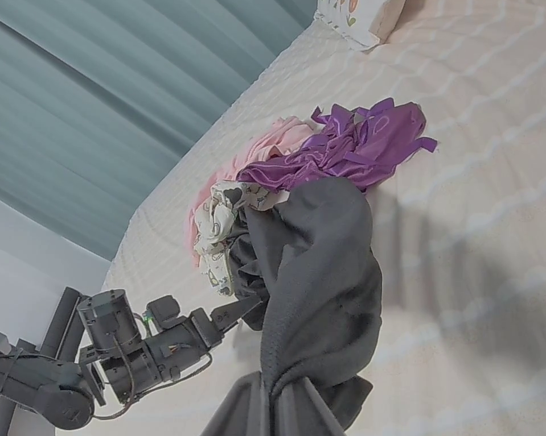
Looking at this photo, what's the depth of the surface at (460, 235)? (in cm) 26.5 cm
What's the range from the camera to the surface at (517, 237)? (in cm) 22.1 cm
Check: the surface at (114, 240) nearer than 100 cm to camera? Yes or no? no
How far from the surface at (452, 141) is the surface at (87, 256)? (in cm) 327.2 cm
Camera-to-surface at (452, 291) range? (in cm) 24.5 cm
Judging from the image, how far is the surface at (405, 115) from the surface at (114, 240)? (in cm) 288.7 cm
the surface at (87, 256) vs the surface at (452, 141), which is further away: the surface at (87, 256)
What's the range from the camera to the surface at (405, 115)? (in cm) 37.3 cm
